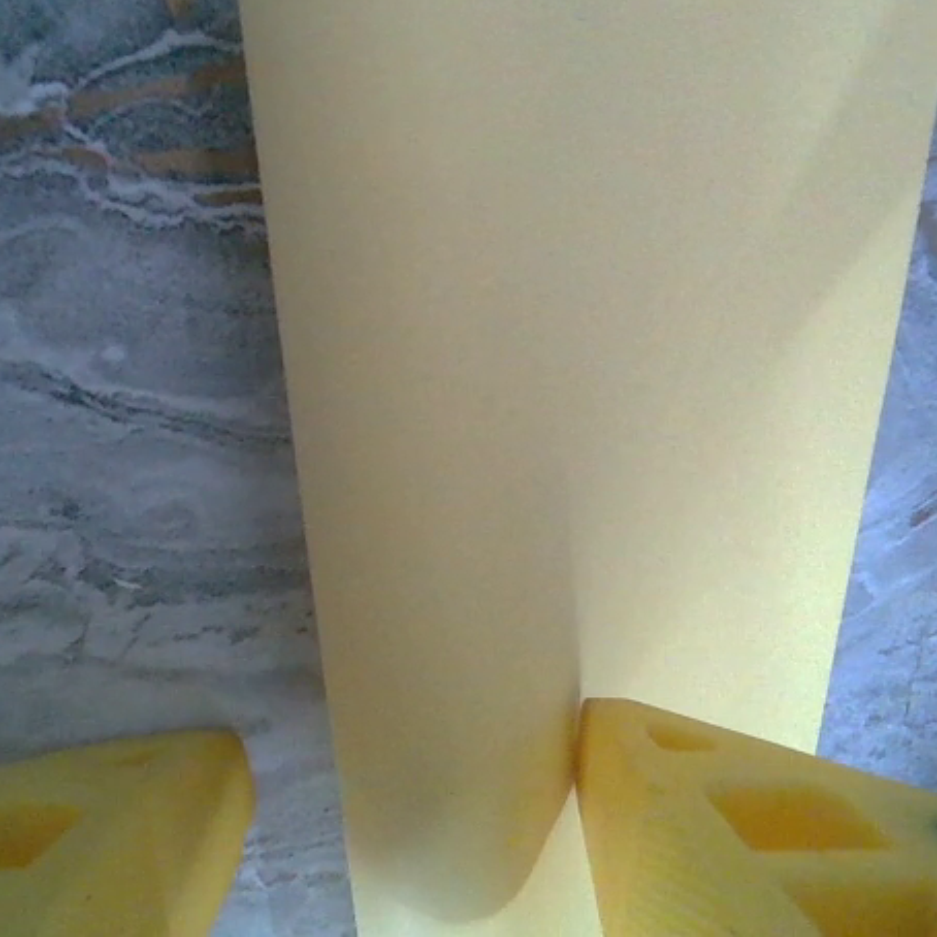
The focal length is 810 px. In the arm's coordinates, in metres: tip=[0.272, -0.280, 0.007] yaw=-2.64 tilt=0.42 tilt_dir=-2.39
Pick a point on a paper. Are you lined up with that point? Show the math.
Paper: pixel (589, 209)
Spot straight below the gripper: (389, 747)
Gap right in the image ≈ 0.023 m
Gap up in the image ≈ 0.058 m
Image right, in the arm's axes = (cos(yaw), sin(yaw)) = (cos(-2.64), sin(-2.64)) = (-0.877, -0.481)
Image up, in the arm's axes = (-sin(yaw), cos(yaw)) = (0.481, -0.877)
Move = gap right × image right + gap up × image up = 0.023 × (-0.877, -0.481) + 0.058 × (0.481, -0.877) = (0.008, -0.062) m
New position = tip + move = (0.272, -0.280) + (0.008, -0.062) = (0.280, -0.342) m
Length of the move = √(0.008² + (-0.062)²) = 0.063 m
Lined up (within 0.02 m)? 0.063 ≥ 0.02, so no
